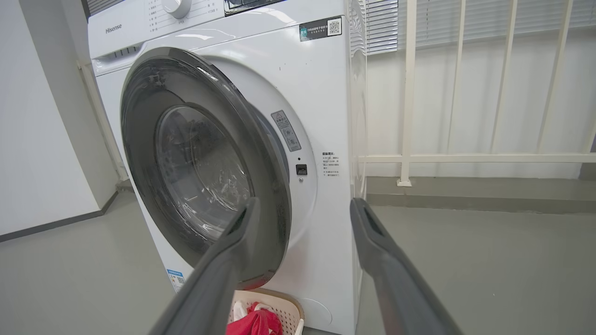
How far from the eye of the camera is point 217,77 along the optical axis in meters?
0.307

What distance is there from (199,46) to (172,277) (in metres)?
0.668

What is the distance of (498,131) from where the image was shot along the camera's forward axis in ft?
3.404

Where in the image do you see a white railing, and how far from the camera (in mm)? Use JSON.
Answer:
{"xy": [409, 92], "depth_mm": 1097}

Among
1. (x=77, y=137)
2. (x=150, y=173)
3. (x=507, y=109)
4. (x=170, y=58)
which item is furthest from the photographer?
(x=77, y=137)

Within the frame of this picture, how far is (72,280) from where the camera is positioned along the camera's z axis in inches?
36.91

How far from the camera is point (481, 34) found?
3.239 feet

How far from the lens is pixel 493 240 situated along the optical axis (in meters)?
0.859

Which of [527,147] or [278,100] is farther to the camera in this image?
[527,147]

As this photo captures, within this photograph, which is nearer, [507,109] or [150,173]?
[150,173]

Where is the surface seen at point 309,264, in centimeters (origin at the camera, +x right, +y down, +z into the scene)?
(2.8, 17.1, 50.8)

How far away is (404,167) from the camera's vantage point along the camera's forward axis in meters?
1.248

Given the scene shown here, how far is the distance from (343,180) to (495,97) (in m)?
1.174

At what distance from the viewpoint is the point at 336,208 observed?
43.5cm

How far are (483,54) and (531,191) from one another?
0.686m

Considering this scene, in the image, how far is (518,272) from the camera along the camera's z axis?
0.698 metres

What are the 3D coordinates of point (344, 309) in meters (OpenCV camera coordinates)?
(0.110, 0.284, 0.527)

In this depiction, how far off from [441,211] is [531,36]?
862mm
